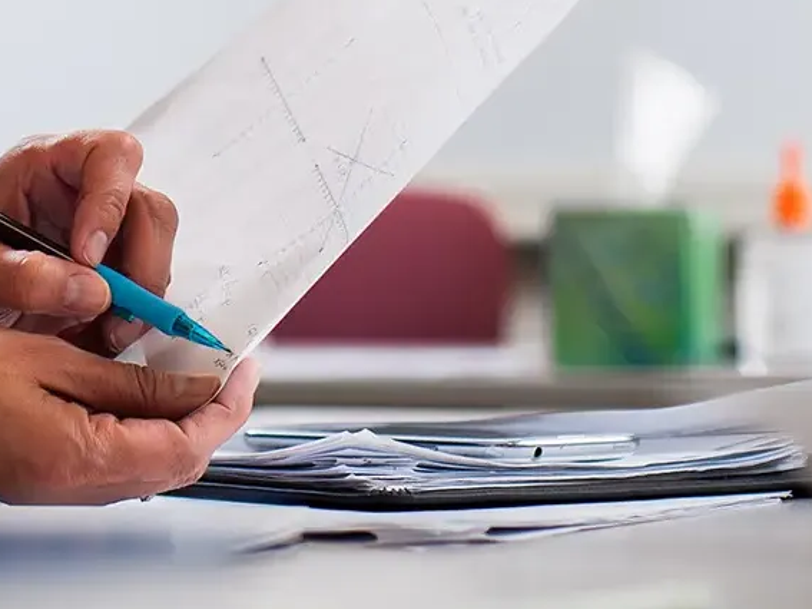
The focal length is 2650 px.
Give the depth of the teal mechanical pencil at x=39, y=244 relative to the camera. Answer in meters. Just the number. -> 0.976
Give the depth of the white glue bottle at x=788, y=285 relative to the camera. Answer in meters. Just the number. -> 1.670
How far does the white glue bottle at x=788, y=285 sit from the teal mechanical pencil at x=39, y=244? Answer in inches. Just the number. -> 32.9
